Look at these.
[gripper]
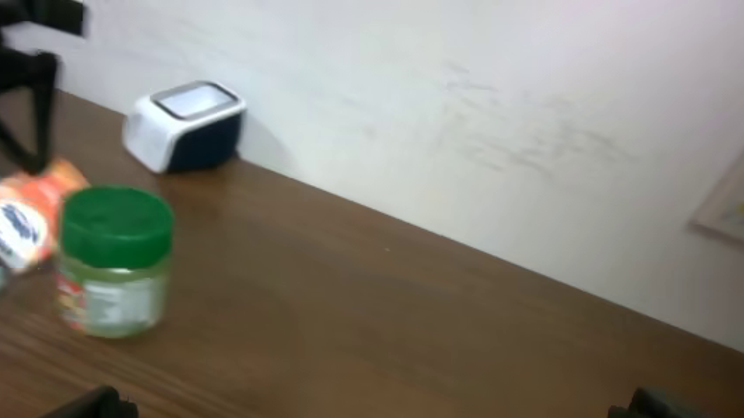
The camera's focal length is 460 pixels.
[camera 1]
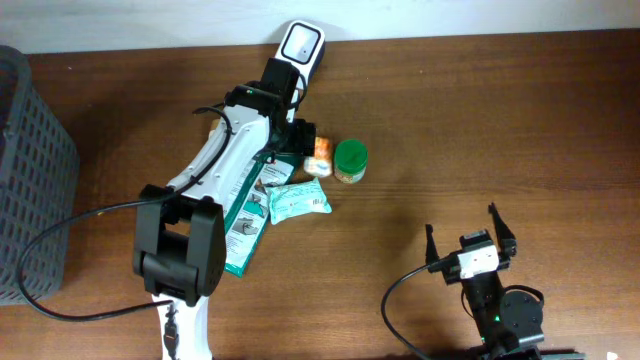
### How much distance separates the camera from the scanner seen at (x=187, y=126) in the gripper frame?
50.8 centimetres, roughly.

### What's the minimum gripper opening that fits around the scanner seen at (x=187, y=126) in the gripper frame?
The scanner seen at (x=187, y=126) in the gripper frame: about 10.5 centimetres.

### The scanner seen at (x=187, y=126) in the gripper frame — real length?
My estimate is 15.0 centimetres.

